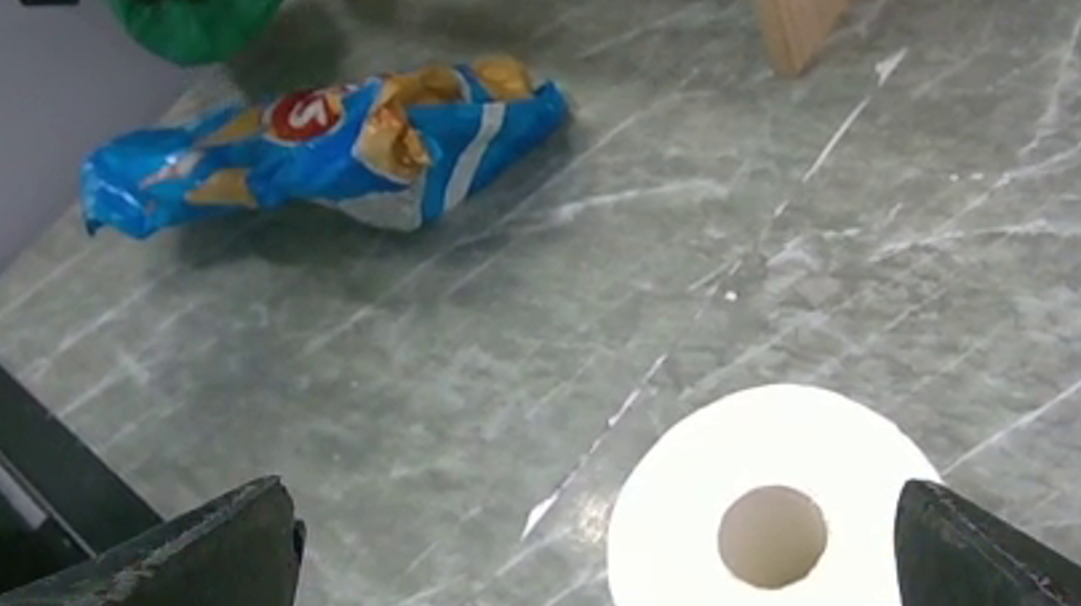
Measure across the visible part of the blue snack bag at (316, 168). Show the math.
Actual span ≈ 29.9 cm
Endpoints: (83, 214), (567, 120)
Apparent span = sqrt((567 - 83)^2 + (214 - 120)^2) = 493 px
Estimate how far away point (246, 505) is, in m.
0.13
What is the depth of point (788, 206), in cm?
53.0
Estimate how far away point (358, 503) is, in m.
0.52
